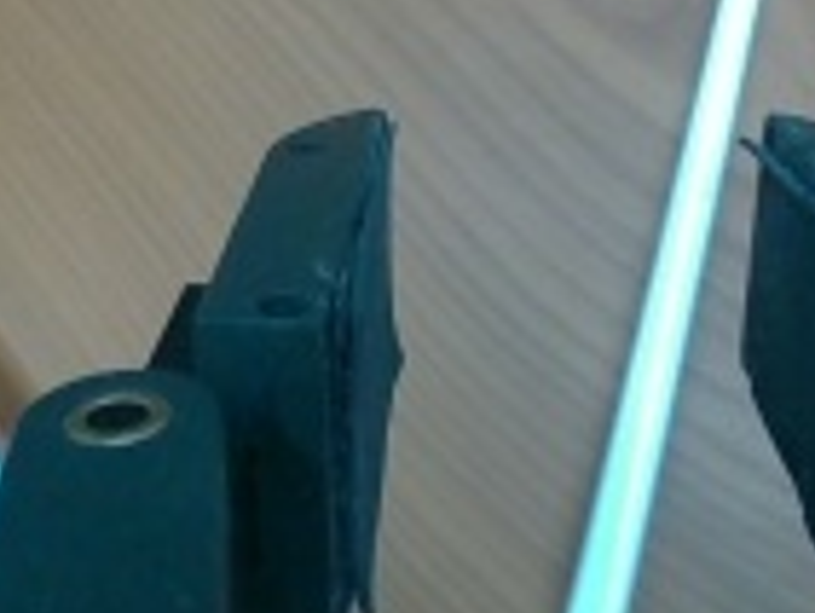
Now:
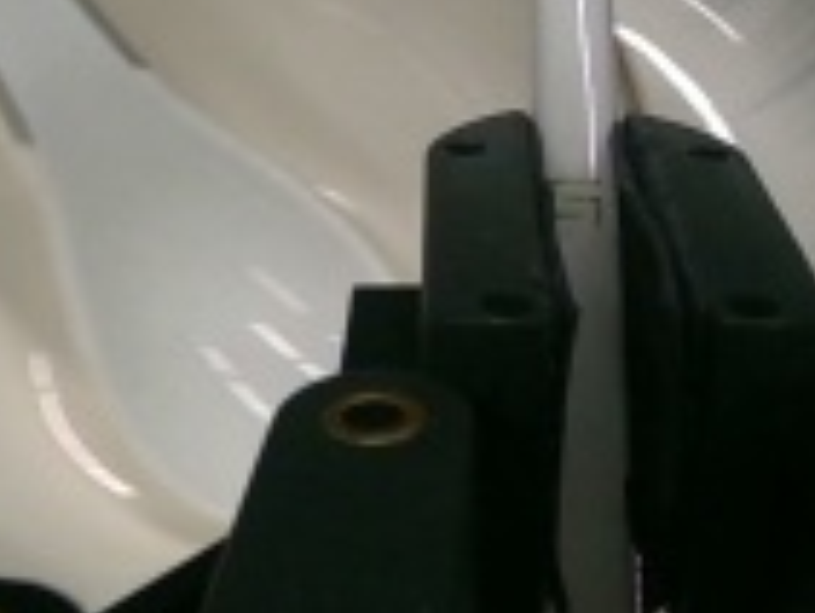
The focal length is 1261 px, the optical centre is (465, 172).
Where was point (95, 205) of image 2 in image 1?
out of view
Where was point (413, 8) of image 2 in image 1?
out of view
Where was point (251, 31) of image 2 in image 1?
out of view
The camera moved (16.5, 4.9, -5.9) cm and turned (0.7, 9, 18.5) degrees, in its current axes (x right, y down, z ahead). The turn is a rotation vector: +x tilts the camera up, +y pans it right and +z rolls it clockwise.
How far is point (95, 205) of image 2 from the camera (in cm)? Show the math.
In image 1: out of view, so can't triangulate
Depth by eye ≈ 16.8 cm
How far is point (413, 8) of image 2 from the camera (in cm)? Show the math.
In image 1: out of view, so can't triangulate
Depth by eye ≈ 17.6 cm
